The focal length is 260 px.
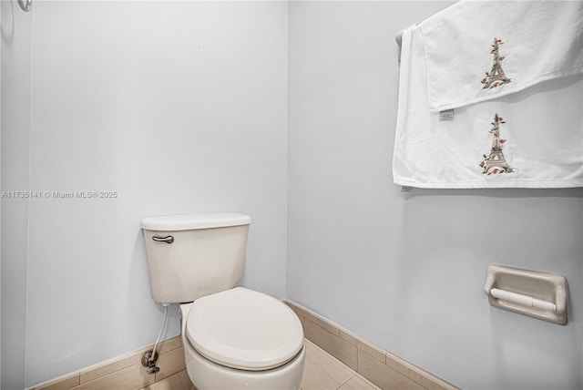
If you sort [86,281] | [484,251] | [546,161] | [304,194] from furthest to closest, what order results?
[304,194] > [86,281] > [484,251] > [546,161]

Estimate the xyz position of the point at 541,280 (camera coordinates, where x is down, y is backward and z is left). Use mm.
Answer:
(226, -701, -663)

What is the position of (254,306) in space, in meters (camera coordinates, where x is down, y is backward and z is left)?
(0.40, -0.94, 0.13)

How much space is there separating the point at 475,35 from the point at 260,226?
3.79ft

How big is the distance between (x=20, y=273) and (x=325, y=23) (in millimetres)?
1592

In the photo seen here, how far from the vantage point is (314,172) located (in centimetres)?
137

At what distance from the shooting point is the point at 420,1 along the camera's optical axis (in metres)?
0.95

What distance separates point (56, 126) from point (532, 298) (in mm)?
1559

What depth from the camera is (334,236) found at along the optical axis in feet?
4.14

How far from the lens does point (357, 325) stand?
3.84ft

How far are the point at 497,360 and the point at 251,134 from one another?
51.6 inches

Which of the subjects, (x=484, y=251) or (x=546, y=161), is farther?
(x=484, y=251)

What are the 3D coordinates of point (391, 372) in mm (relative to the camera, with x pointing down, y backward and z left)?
(690, -1029, -388)

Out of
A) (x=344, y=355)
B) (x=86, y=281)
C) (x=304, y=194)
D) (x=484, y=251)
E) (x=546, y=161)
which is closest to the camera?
(x=546, y=161)

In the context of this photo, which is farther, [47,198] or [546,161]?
[47,198]

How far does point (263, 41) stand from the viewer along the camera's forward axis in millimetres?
1437

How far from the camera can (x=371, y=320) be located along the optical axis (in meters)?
1.12

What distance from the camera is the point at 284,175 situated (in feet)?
5.02

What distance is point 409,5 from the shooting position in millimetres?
978

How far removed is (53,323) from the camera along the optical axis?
36.9 inches

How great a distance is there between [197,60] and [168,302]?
3.48ft

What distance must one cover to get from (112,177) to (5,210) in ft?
1.02
